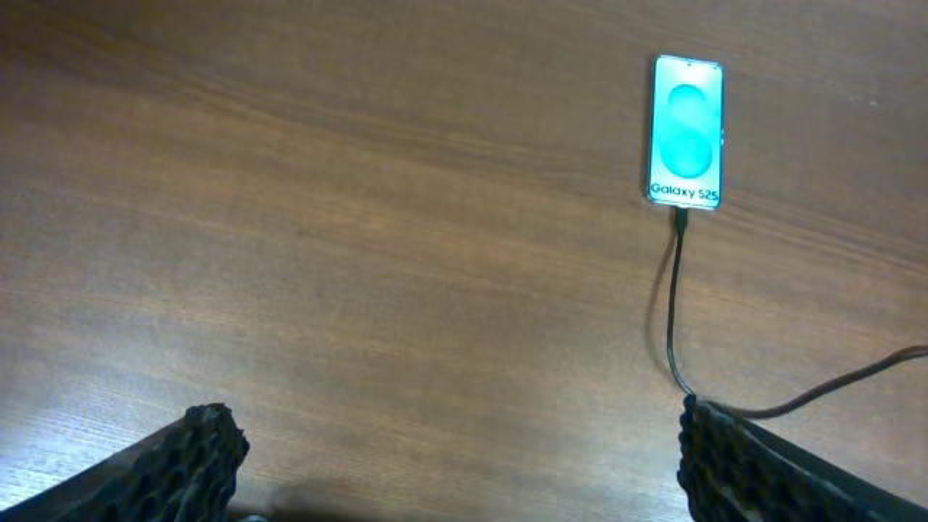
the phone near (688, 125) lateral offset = 21.1 cm to the right
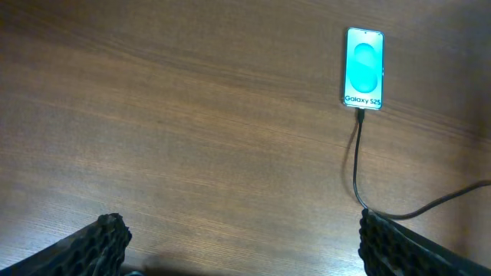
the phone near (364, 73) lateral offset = 20.9 cm to the right
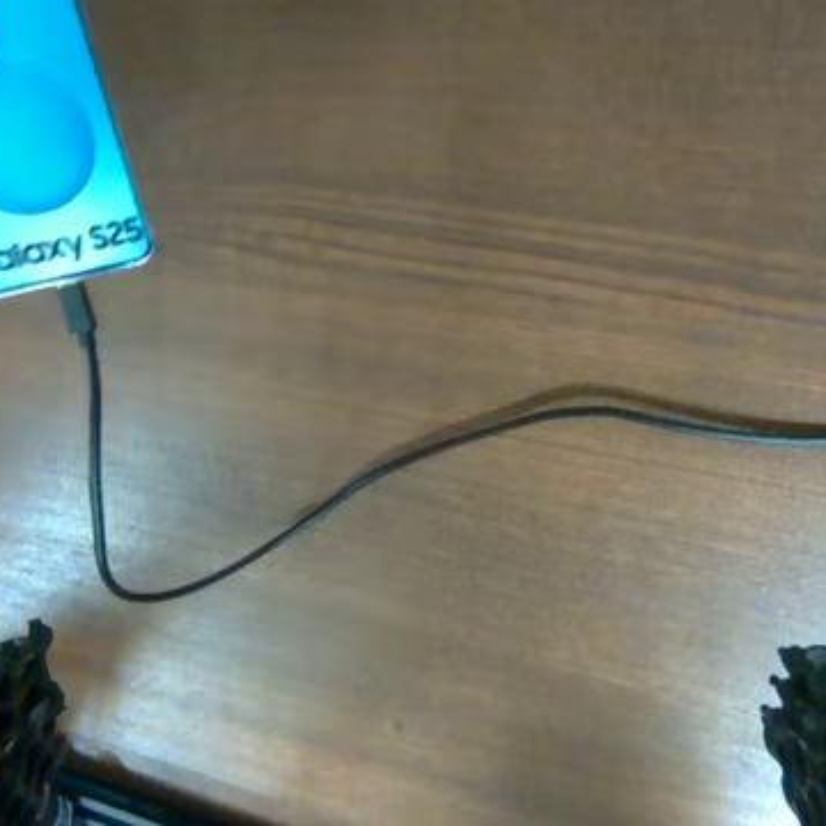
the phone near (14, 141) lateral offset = 14.6 cm to the left
